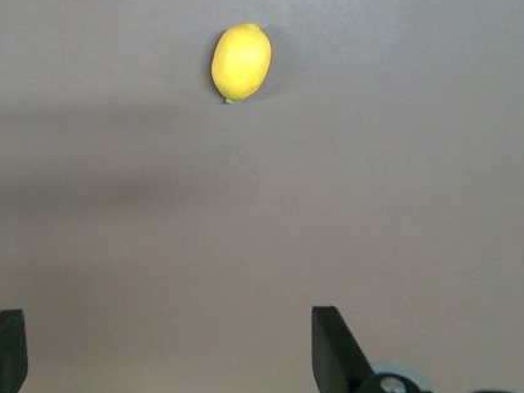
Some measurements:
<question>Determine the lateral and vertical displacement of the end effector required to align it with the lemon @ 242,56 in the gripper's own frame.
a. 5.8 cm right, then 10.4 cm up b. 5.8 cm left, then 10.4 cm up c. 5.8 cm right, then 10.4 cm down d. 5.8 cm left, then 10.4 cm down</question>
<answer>a</answer>
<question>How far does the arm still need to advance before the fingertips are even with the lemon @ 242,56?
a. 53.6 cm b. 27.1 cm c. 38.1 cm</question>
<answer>c</answer>
